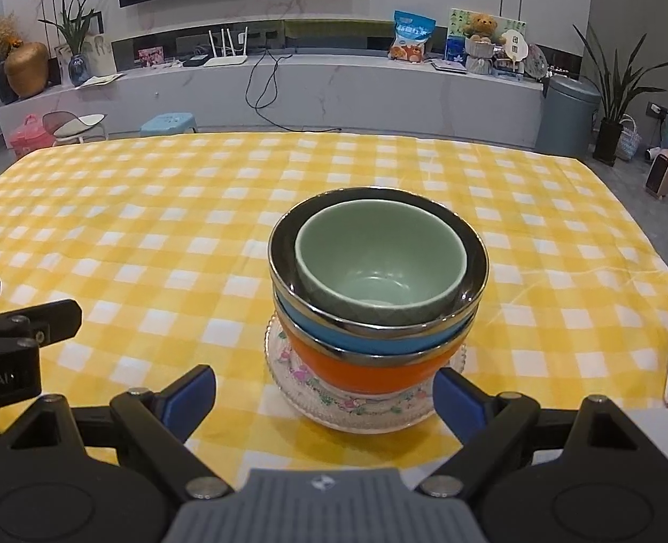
The point at (511, 103) — depth?
(1) 3.0 feet (2) 1.1 feet (3) 1.8 feet (4) 5.0 feet
4
Any idea how far the point at (488, 138) is from the point at (511, 103)?
(1) 0.7 feet (2) 1.1 feet
1
How far does the camera sit from the point at (61, 13)?
(1) 5.0 feet (2) 2.4 feet
1
Could you tell me how far apart the point at (61, 13) and the point at (237, 408) really are?
(1) 8.3 feet (2) 80.2 feet (3) 37.6 feet (4) 17.6 feet
1
how far away is the point at (259, 239) from the camera in this shot
(1) 2.8 feet (2) 1.4 feet
2
The point at (506, 71) vs the point at (269, 136): how much deeper into the scene is the first?
(1) 3.0 feet (2) 5.2 feet (3) 1.0 feet (4) 1.7 feet
1
Which of the two, the point at (237, 408) or the point at (488, 138), is further from the camera?
(1) the point at (488, 138) (2) the point at (237, 408)
1
